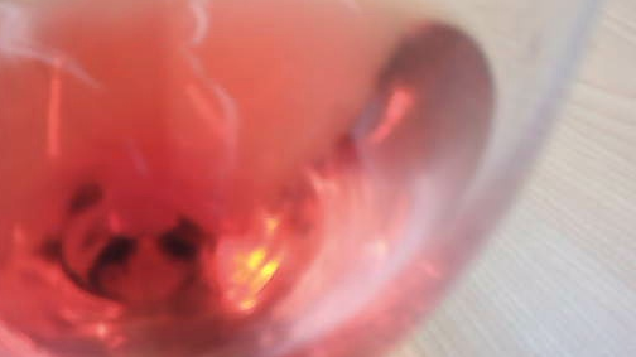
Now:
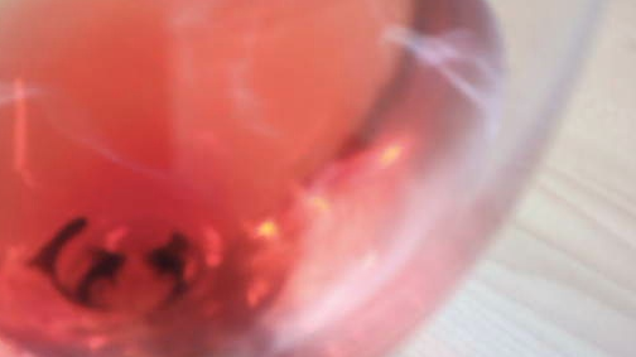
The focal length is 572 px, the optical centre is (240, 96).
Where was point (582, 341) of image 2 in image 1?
out of view
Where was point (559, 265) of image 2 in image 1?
out of view
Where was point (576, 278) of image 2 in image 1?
out of view
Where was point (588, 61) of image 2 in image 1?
out of view
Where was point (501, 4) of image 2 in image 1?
out of view
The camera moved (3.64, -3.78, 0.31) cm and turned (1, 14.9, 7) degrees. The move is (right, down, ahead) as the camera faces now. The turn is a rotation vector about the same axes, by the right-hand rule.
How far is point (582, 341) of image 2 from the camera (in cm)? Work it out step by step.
Match in image 1: out of view, so can't triangulate
Estimated depth ≈ 19.5 cm
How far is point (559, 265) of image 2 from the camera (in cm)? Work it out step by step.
Match in image 1: out of view, so can't triangulate
Estimated depth ≈ 21.9 cm
